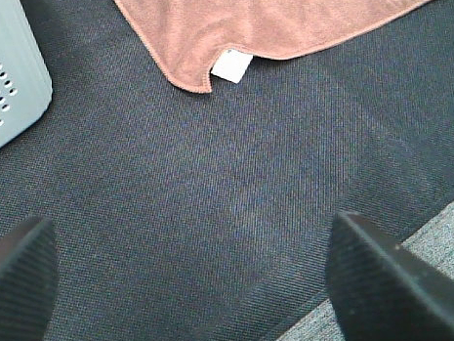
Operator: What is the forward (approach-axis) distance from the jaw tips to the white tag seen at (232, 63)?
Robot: 31.4cm
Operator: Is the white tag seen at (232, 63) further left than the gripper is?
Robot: no
